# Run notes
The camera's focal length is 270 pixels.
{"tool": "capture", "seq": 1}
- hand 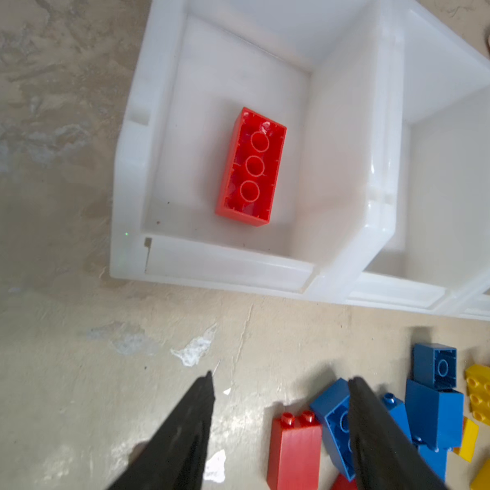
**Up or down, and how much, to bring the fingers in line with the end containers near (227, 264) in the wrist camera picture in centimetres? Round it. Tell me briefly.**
1 centimeter up.

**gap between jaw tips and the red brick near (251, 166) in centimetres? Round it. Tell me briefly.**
Looks like 13 centimeters.

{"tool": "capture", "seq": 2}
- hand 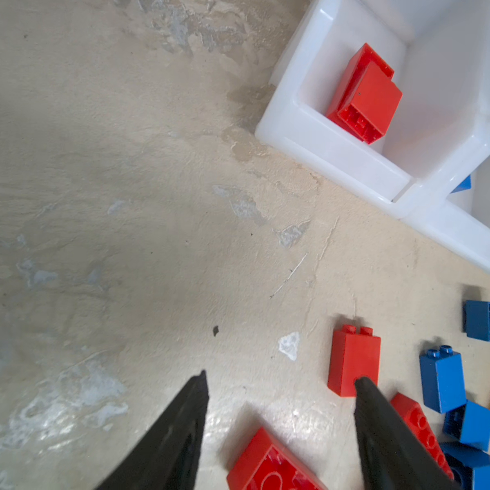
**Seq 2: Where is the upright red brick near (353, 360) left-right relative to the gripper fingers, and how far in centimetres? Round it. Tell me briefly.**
About 5 centimeters to the right.

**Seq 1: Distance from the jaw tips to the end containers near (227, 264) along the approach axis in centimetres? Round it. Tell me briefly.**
About 6 centimeters.

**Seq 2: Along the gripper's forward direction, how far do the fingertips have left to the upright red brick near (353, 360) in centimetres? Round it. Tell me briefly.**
Roughly 7 centimeters ahead of the tips.

